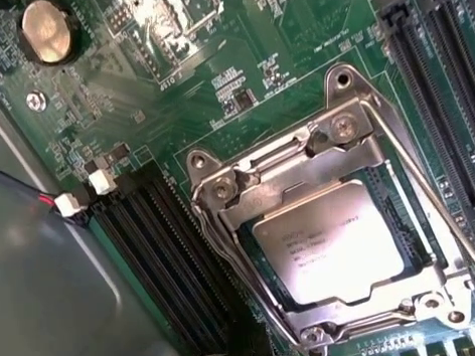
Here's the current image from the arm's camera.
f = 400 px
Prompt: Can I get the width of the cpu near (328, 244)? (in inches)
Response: About 1.7 in.

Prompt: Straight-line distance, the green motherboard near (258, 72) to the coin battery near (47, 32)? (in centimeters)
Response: About 7.6 cm.

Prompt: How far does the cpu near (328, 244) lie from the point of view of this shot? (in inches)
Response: About 5.5 in.

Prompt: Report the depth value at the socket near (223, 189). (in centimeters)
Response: About 14.4 cm.

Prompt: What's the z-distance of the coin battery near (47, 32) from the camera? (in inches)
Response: About 5.4 in.

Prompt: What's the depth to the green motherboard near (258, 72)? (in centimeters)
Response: About 12.9 cm.

